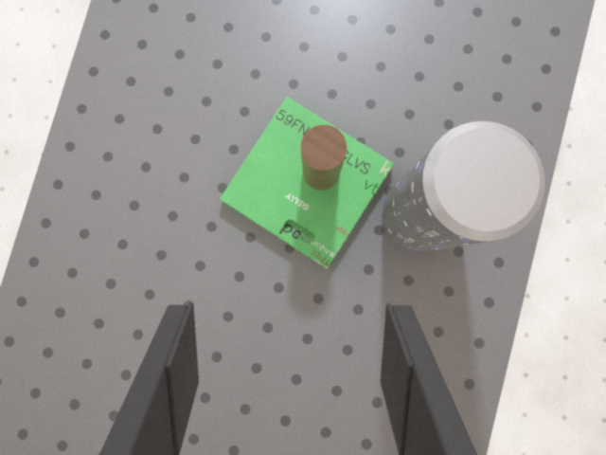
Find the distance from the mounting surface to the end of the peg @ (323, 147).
70 mm
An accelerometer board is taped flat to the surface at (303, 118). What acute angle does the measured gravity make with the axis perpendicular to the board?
0°
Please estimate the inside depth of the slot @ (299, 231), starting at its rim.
5 mm
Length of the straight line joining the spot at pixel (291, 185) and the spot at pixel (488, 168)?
152 mm
